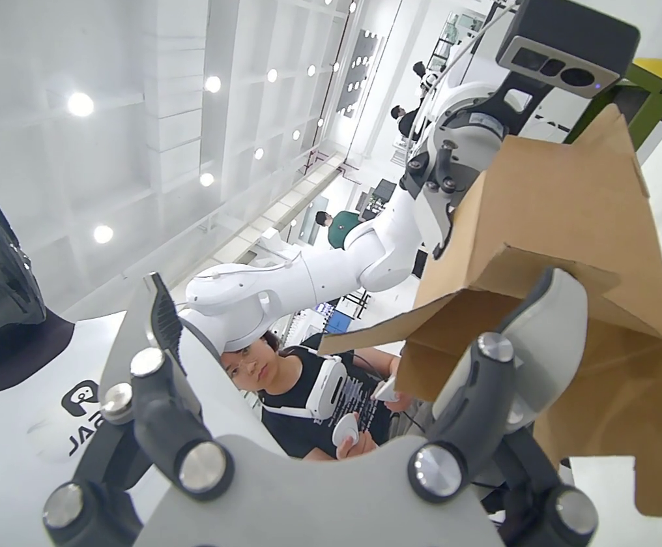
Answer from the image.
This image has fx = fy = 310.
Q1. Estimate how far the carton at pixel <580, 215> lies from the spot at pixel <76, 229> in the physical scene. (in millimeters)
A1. about 4694 millimeters

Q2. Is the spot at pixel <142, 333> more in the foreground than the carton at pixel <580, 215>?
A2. yes

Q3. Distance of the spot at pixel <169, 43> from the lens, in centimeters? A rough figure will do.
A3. about 328 centimeters

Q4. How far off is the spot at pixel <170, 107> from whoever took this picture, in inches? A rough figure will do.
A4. about 145 inches

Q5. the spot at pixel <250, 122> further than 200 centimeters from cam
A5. yes

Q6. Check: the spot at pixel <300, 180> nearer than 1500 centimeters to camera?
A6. yes

